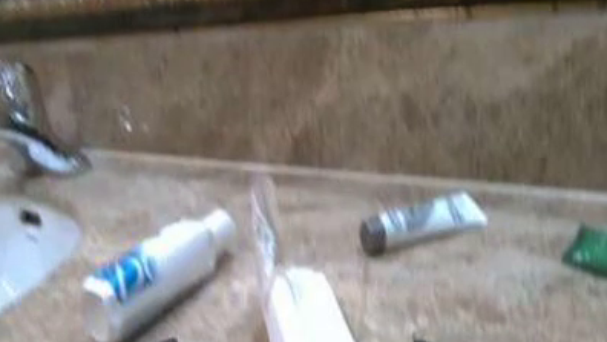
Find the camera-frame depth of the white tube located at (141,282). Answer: It's 34.9 centimetres away.
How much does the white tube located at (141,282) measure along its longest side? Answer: close to 13.8 centimetres
